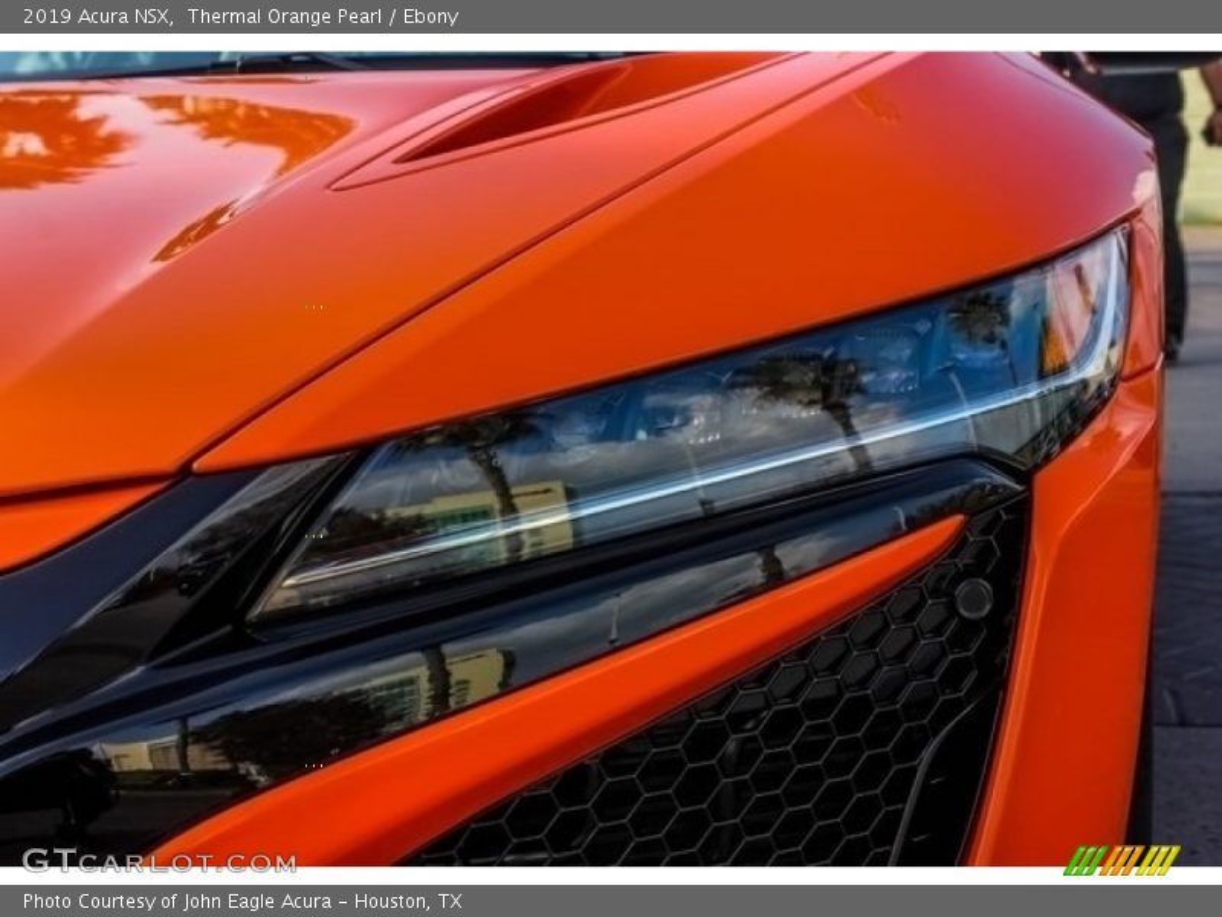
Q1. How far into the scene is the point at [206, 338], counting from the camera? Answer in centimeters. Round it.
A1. 142 cm.

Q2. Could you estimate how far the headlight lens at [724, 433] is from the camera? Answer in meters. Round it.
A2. 1.45 m.

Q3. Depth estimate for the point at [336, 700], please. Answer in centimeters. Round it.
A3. 134 cm.

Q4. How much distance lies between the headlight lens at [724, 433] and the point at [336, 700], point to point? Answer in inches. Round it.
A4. 11 in.

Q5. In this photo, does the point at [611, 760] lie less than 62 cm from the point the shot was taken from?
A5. No.

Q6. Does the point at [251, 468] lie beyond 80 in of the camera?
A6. No.

